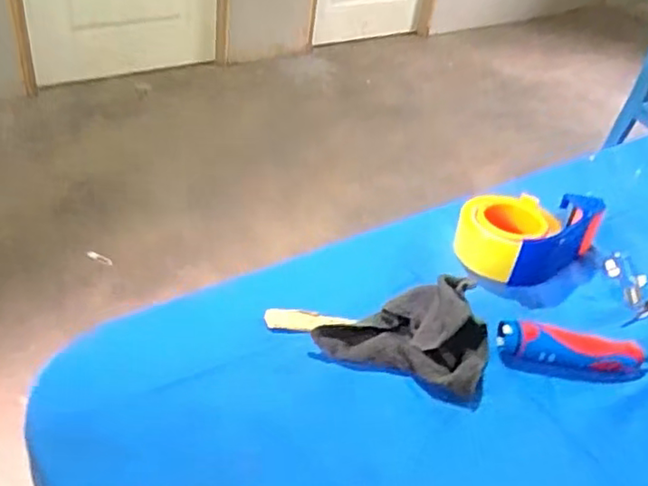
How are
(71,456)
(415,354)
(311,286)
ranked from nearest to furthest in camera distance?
(71,456), (415,354), (311,286)

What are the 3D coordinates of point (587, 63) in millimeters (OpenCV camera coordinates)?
(1093, -745, 2654)

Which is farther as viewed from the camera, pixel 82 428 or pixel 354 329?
pixel 354 329

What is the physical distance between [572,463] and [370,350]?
0.585 ft

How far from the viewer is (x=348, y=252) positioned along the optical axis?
0.656 m

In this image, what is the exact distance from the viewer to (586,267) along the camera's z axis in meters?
0.704

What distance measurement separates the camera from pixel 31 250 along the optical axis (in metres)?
1.539

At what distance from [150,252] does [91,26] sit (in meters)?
1.459

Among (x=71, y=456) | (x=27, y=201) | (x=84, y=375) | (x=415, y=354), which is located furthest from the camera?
(x=27, y=201)

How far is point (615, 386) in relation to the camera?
56.1cm

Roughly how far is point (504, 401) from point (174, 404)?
0.275 meters

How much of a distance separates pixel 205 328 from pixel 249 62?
8.040 ft

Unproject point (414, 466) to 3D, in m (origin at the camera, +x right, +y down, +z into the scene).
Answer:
(0.068, 0.170, 0.479)

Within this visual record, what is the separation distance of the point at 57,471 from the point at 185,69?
7.307 ft

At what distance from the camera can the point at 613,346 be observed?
578mm

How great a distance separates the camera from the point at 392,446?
491 millimetres

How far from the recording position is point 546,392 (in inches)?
21.86

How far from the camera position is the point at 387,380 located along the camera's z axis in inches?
21.21

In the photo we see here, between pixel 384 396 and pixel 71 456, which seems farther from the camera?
pixel 384 396

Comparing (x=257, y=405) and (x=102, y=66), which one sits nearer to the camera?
(x=257, y=405)

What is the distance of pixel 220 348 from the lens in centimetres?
53.6

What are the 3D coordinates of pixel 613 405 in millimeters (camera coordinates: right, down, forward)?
(245, 138, 545)

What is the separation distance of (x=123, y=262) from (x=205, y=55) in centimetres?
122.7
